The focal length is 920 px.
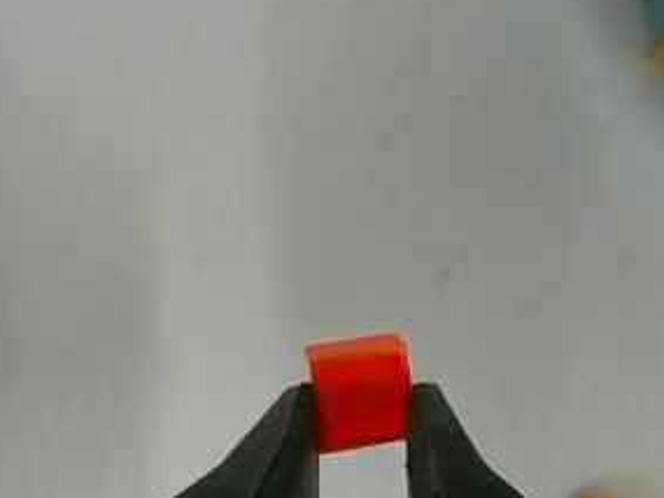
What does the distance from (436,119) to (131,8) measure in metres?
0.095

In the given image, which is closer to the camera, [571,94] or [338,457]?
[338,457]

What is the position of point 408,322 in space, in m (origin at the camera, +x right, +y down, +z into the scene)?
(0.023, 0.022, 0.277)

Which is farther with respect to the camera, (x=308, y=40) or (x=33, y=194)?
(x=308, y=40)

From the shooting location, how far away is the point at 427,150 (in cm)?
28.5

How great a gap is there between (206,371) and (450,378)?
0.074m

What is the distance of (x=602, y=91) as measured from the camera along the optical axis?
30.2 cm

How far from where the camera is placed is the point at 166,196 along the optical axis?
0.264 metres

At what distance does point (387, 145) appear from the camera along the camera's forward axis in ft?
0.925

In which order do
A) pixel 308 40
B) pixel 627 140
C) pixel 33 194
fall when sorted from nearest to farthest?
pixel 33 194, pixel 308 40, pixel 627 140

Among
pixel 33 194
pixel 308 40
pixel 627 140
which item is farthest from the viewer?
pixel 627 140

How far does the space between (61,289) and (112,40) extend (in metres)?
0.071

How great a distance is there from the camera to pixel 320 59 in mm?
280

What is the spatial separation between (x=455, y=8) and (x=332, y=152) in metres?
0.063

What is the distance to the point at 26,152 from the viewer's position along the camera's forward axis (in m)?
0.257

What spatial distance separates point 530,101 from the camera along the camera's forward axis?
295mm

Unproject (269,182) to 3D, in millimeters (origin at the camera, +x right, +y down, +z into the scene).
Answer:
(-18, -19, 272)

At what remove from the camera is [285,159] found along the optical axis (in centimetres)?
27.4

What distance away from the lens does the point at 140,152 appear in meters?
0.264

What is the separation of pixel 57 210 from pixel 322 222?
0.074 meters

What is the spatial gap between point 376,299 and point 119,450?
0.277 ft

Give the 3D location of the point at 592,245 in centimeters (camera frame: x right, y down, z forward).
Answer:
(8.5, -0.1, 29.5)
